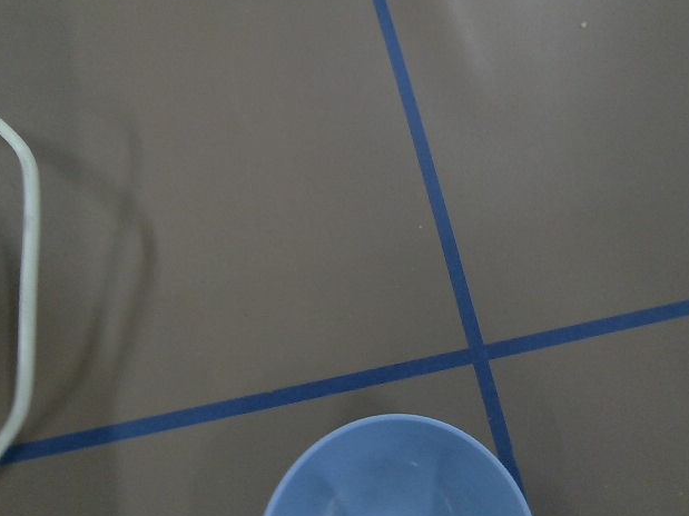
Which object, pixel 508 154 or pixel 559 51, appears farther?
pixel 559 51

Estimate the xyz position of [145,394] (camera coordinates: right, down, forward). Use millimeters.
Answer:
(-112, 77, 292)

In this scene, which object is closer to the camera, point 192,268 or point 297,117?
point 192,268

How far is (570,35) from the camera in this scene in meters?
0.361

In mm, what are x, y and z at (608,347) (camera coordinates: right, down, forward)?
(154, 52, 299)

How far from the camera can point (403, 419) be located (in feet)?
0.815

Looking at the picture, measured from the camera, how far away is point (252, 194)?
1.068 feet

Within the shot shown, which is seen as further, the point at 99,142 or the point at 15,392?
the point at 99,142

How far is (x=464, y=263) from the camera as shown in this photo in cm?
31.4

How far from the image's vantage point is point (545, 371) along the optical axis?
29.5 cm

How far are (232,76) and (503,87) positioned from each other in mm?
184

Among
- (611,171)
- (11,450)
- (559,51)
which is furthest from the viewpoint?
(559,51)

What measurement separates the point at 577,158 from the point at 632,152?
0.038m

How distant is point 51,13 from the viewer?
36.1 cm

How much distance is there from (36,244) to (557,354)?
31.7cm

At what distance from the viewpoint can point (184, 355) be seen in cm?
29.7

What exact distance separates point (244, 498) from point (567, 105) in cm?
31.5

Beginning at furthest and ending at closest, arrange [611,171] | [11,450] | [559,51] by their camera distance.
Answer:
[559,51] → [611,171] → [11,450]

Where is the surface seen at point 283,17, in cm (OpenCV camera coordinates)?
(-4.3, -17.0, 36.3)

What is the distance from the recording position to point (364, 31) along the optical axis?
361 mm

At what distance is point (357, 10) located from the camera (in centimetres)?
36.5

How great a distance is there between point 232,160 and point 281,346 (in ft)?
0.405

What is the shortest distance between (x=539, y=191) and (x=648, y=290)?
0.088m
